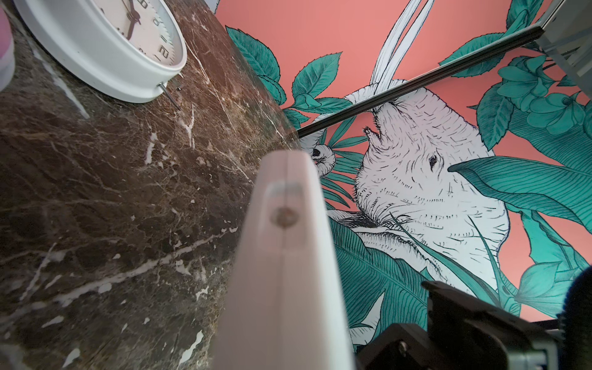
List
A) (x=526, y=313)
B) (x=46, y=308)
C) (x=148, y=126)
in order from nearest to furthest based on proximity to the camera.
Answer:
(x=46, y=308) → (x=148, y=126) → (x=526, y=313)

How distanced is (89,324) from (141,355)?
0.045m

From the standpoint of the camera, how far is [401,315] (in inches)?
2.89

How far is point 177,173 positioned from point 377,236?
751 mm

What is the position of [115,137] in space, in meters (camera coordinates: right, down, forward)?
(-0.156, -0.034, 0.186)

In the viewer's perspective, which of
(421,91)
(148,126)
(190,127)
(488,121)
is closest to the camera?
(148,126)

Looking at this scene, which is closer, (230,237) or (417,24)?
(230,237)

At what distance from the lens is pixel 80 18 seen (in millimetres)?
147

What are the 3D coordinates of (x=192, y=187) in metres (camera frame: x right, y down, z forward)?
(-0.119, 0.010, 0.254)

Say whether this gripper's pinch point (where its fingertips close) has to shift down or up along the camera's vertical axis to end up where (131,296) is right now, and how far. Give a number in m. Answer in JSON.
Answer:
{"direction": "down", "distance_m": 0.035}

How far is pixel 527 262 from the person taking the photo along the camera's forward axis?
2.017 feet

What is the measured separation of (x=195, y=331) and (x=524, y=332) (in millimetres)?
142

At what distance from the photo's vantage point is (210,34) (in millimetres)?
426

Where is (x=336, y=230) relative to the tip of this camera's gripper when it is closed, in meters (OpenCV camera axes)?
(0.193, 0.147, 0.758)

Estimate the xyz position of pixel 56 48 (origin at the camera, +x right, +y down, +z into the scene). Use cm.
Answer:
(-17.3, -9.0, 15.3)

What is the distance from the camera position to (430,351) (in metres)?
0.060

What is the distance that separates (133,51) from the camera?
167 millimetres

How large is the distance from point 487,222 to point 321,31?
2.535 feet

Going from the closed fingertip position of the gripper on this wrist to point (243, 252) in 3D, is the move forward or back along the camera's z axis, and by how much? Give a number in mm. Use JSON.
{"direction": "back", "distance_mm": 22}

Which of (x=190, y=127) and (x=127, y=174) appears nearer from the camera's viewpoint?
(x=127, y=174)

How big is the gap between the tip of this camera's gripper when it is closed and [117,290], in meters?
0.144

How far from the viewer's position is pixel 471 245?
26.62 inches

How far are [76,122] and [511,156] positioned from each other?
3.447 ft

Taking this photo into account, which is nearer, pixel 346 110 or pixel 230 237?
pixel 230 237

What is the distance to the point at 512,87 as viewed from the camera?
2.445ft

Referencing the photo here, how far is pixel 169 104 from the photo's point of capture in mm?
259

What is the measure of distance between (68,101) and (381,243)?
33.69 inches
